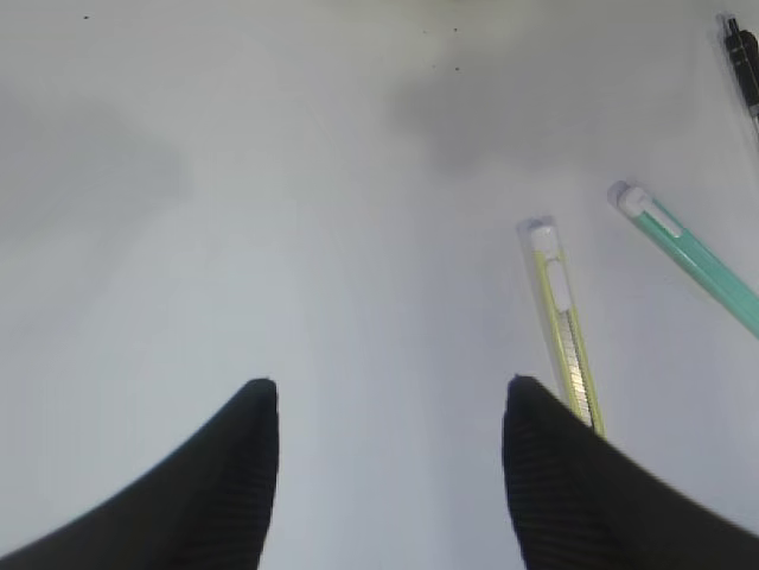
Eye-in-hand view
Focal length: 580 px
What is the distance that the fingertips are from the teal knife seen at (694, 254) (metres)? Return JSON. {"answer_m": 0.278}
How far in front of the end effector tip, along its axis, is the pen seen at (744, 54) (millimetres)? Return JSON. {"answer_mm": 258}
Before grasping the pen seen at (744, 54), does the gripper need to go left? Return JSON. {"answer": false}
